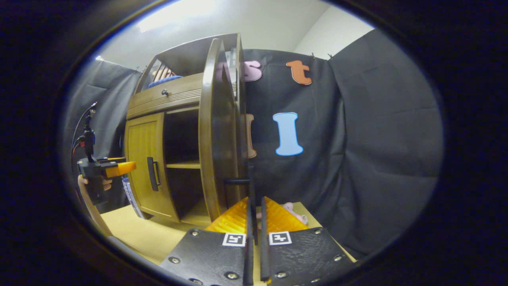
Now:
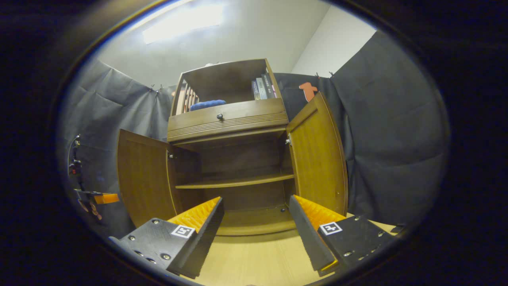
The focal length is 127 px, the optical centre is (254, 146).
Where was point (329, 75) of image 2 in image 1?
[327, 57]
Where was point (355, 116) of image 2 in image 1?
[351, 103]
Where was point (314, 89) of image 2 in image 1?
[305, 68]
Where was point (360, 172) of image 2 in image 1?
[348, 171]
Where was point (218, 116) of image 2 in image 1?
[163, 92]
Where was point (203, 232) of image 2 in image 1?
on the gripper
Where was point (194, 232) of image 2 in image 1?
on the gripper
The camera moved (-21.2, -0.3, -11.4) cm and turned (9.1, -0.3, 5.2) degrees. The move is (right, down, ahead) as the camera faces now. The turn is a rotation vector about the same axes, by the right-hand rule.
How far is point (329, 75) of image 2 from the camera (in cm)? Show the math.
Same point in image 1: (327, 57)
Lens distortion: too large to triangulate
Estimated depth: about 116.3 cm
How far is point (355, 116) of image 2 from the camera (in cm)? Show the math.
Same point in image 1: (351, 103)
Lens distortion: too large to triangulate
Estimated depth: about 81.0 cm
